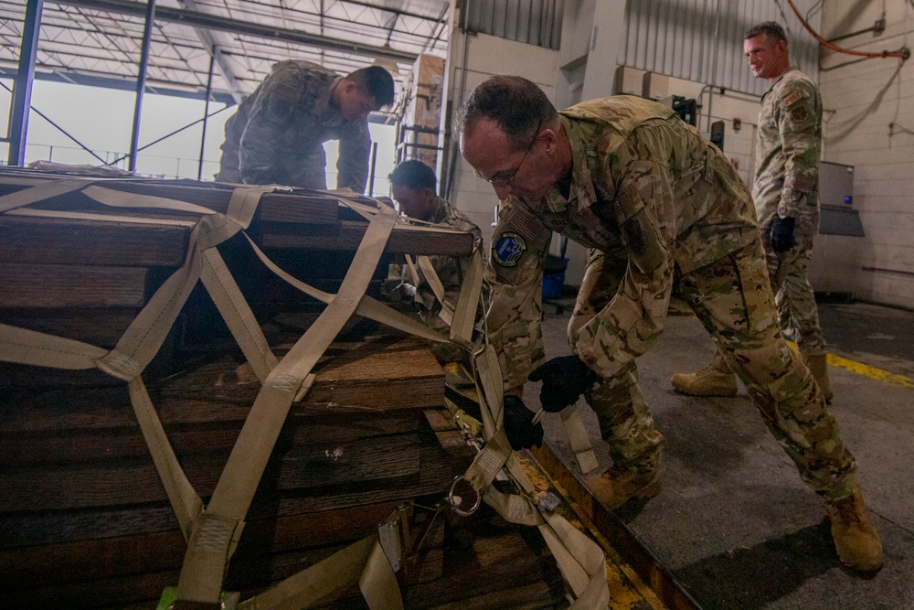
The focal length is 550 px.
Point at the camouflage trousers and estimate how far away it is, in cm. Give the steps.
Position in the image: (747, 356)
Edge pixels: (582, 284), (854, 460)
Apparent size = √((854 - 582)² + (460 - 284)²) = 324 px
Physical size ≈ 77.5 cm
Distance from the camera = focal length × physical size / apparent size = 550 × 77.5 / 324 = 131.6 cm
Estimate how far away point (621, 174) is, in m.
1.114
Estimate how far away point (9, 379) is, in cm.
77.7
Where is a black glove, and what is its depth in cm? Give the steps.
Position in the image: (563, 381)
Edge pixels: (539, 394), (589, 368)
Apparent size = √((589 - 539)² + (394 - 368)²) = 56 px
Physical size ≈ 12.0 cm
Distance from the camera = focal length × physical size / apparent size = 550 × 12.0 / 56 = 117.9 cm
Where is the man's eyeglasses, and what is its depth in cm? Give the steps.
Position in the image: (511, 173)
Edge pixels: (491, 184), (542, 125)
Apparent size = √((542 - 491)² + (184 - 125)²) = 78 px
Physical size ≈ 16.2 cm
Distance from the camera = focal length × physical size / apparent size = 550 × 16.2 / 78 = 114.2 cm
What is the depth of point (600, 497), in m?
1.426
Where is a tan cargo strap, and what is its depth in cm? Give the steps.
Position in the image: (274, 417)
Edge pixels: (181, 595), (384, 211)
Apparent size = √((384 - 181)² + (595 - 211)²) = 434 px
Physical size ≈ 65.3 cm
Distance from the camera = focal length × physical size / apparent size = 550 × 65.3 / 434 = 82.8 cm
